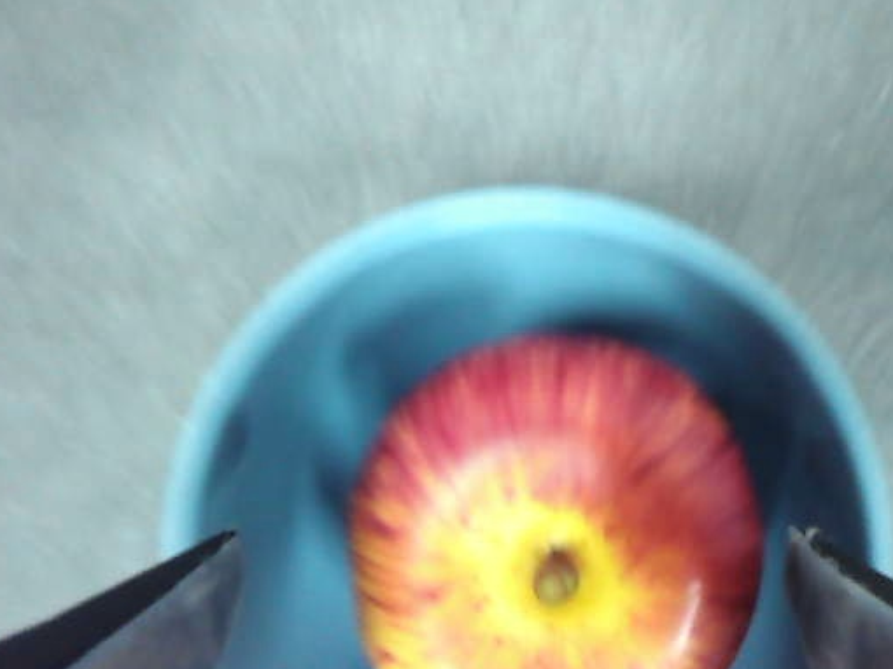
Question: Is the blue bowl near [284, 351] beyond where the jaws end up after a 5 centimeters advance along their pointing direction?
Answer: nope

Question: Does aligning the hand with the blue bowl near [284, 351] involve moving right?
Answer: nope

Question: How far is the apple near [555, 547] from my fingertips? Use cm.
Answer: I'd put it at 1.1 centimeters.

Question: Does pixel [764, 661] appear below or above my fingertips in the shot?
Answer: Pixel [764, 661] appears below the fingertips in the shot.

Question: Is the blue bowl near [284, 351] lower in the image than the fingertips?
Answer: Nope.

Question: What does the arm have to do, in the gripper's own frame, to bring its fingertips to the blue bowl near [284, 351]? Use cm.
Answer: Move the gripper 4.3 centimeters to the left, 2.9 centimeters up and 2.0 centimeters forward.

